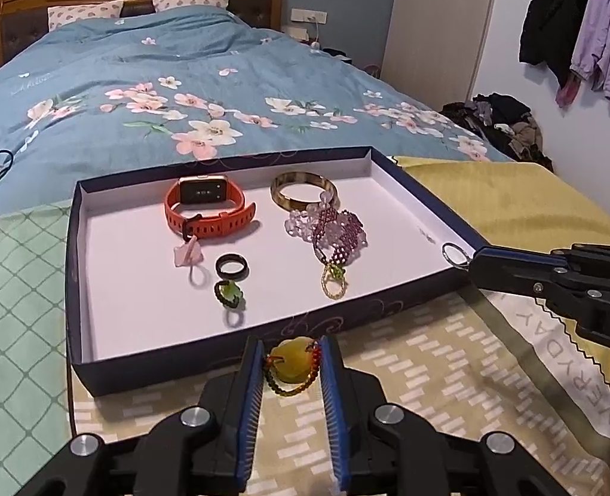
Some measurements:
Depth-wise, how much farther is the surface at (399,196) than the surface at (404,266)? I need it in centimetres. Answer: 7.7 centimetres
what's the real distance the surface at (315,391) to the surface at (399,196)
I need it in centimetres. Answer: 23.3 centimetres
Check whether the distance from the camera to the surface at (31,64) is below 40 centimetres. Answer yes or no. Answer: no
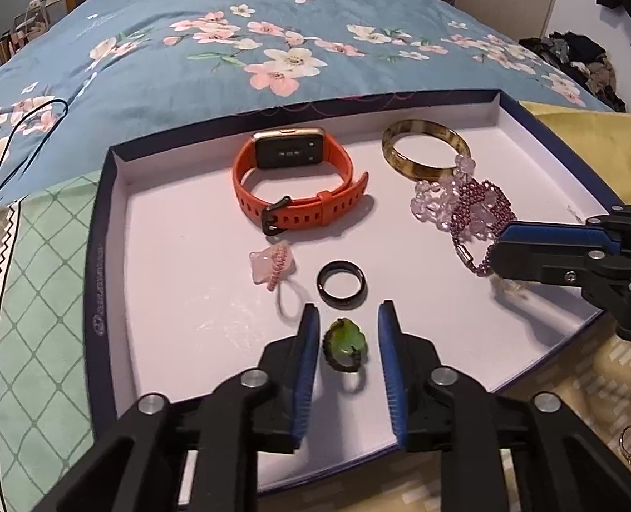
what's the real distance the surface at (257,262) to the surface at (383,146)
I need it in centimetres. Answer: 11.6 centimetres
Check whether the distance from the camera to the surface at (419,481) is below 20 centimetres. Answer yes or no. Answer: yes
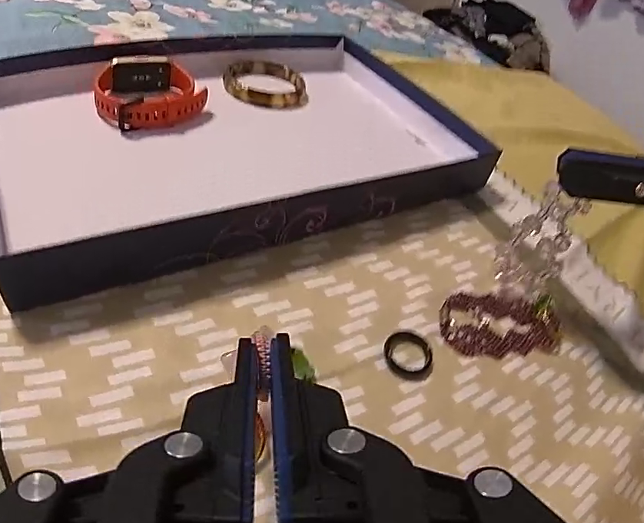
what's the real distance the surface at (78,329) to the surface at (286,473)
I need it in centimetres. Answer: 12.4 centimetres
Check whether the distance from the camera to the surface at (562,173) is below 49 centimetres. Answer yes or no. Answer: yes
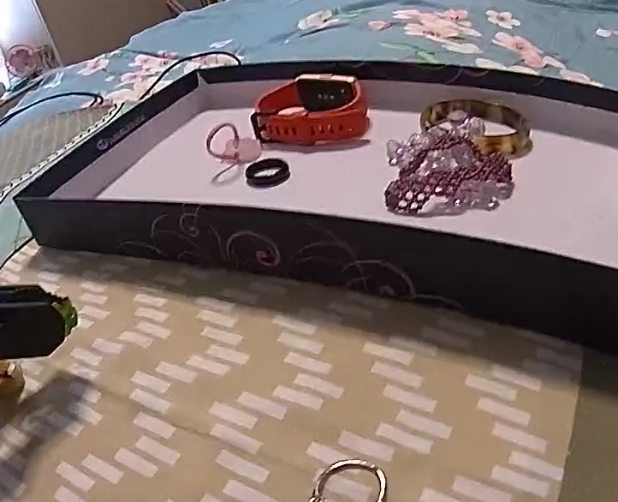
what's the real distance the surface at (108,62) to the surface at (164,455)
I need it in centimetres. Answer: 112.5 centimetres
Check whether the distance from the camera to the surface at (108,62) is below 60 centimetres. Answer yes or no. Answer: no
